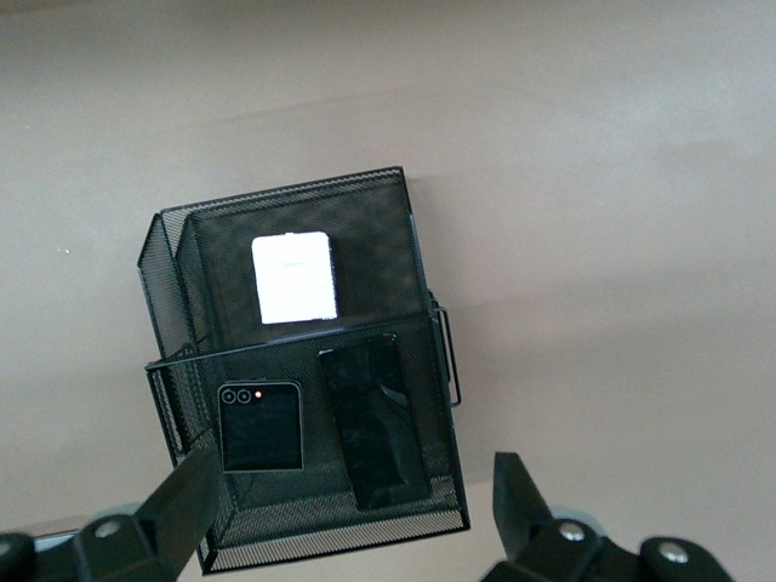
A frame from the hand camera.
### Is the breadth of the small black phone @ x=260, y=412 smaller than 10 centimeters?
Yes.

